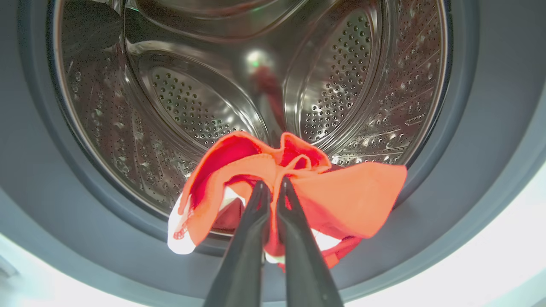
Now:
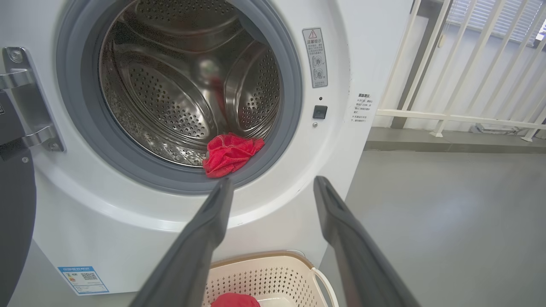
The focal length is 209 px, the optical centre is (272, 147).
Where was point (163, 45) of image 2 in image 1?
[193, 35]
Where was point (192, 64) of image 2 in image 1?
[234, 58]
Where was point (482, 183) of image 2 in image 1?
out of view
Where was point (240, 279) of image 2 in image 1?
out of view
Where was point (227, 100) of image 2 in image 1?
[287, 107]
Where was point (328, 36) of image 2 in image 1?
out of view
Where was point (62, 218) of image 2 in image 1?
out of view
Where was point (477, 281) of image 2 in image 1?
out of view
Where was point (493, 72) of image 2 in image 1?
out of view
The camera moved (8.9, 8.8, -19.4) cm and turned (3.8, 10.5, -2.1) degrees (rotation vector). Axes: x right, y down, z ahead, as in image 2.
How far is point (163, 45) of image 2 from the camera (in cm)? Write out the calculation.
Match in image 1: (193, 35)
Lens distortion: small
With the camera's turn undone = (193, 35) rotated by (-3.8, -10.5, 2.1) degrees = (154, 40)
Parallax in x = 154 - 163 = -9 px, too small to triangulate
Depth: about 52.1 cm
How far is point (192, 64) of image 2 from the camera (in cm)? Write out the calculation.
Match in image 1: (234, 58)
Lens distortion: small
With the camera's turn undone = (234, 58) rotated by (-3.8, -10.5, 2.1) degrees = (197, 68)
Parallax in x = 197 - 192 = 5 px, too small to triangulate
Depth: about 57.8 cm
